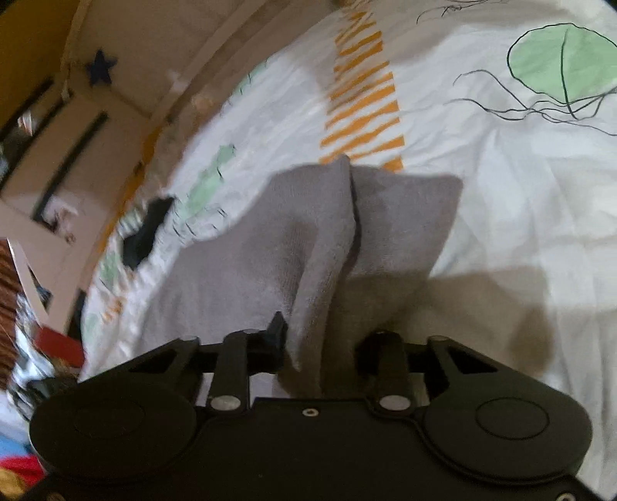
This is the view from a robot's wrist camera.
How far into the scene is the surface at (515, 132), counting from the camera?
131 mm.
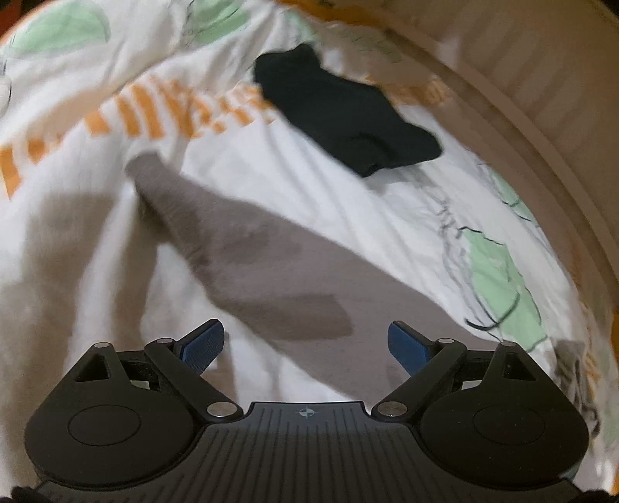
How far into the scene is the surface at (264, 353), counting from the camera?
168 mm.
